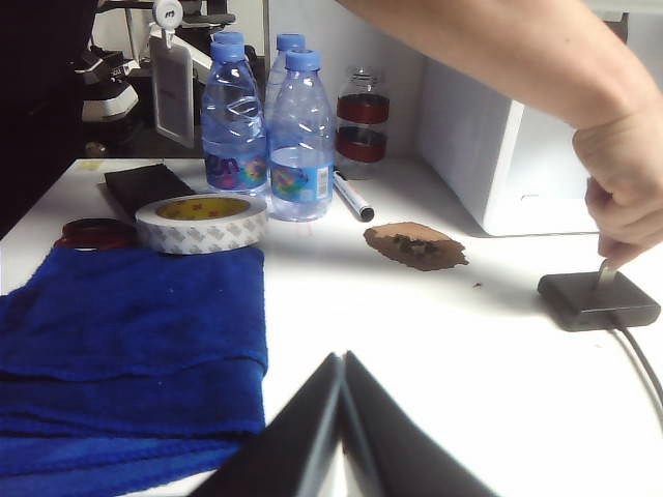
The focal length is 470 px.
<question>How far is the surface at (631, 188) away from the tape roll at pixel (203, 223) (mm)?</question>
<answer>304</answer>
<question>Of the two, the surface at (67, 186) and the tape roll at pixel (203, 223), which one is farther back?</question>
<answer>surface at (67, 186)</answer>
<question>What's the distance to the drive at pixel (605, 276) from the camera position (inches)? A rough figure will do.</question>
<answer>14</answer>
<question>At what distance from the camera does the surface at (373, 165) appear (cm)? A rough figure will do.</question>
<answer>59</answer>
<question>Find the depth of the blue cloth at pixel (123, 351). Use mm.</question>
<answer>291</answer>
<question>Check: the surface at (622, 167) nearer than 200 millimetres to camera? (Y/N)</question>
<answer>N</answer>
